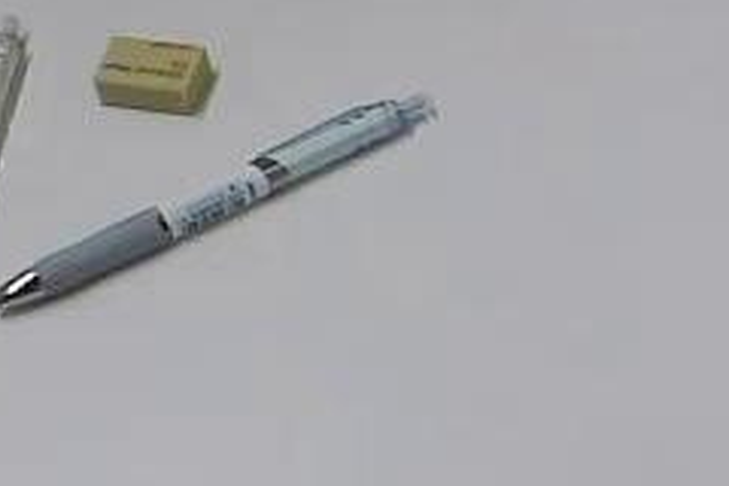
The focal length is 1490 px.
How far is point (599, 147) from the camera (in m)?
0.450
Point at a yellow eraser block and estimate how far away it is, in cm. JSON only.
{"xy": [159, 77], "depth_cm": 46.3}
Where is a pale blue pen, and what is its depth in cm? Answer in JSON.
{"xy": [369, 126], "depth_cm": 45.1}
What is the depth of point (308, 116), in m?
0.464
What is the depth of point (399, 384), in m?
0.401
